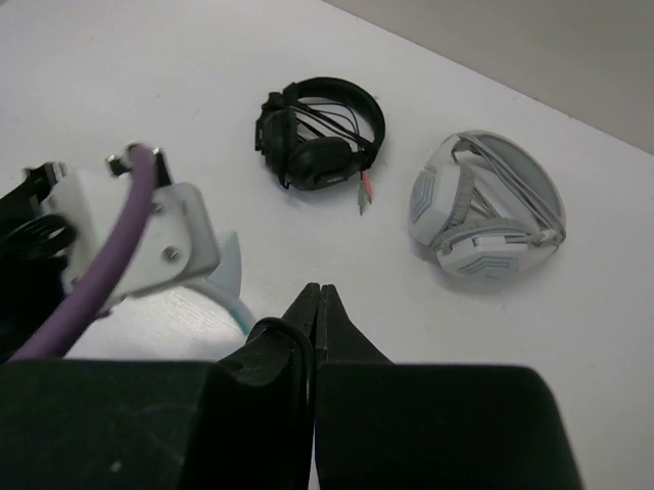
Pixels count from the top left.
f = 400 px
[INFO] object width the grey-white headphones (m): 0.178
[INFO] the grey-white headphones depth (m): 0.547
